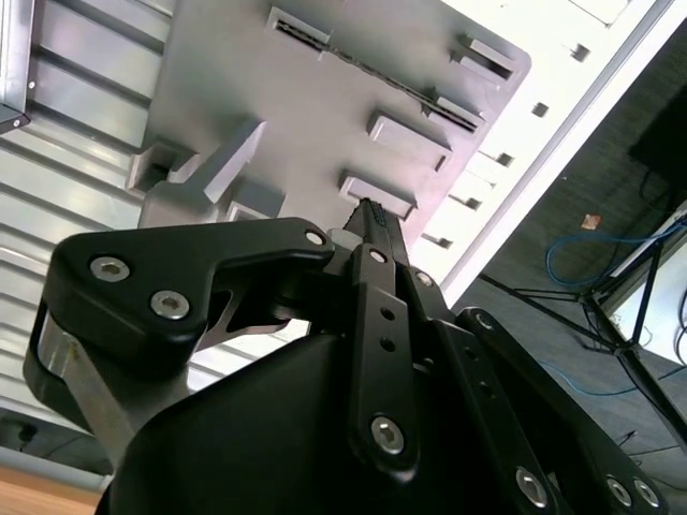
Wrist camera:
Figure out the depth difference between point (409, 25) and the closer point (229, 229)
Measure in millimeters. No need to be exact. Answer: 156
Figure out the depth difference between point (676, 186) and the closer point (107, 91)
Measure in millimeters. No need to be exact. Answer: 861
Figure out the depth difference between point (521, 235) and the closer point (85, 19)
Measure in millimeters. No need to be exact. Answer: 1002
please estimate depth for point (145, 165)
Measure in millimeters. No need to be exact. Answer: 291
